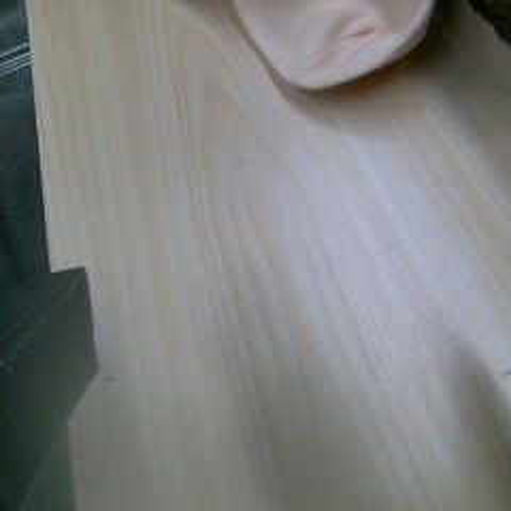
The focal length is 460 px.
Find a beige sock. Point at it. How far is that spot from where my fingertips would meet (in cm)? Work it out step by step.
Where the fingertips would meet: pixel (299, 282), depth ≈ 11.2 cm
Beige sock: pixel (324, 39), depth ≈ 17.8 cm
Ahead = object depth - fingertip depth = 17.8 - 11.2 = 6.6 cm
Right of the fingertips ≈ 1.5 cm
Down from the fingertips ≈ -9.0 cm
Distance = sqrt(ahead^2 + right^2 + down^2) = sqrt(6.6^2 + 1.5^2 + (-9.0)^2) = 11.3 cm
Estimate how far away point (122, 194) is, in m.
0.160
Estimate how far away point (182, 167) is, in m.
0.162
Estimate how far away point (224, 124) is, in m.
0.167
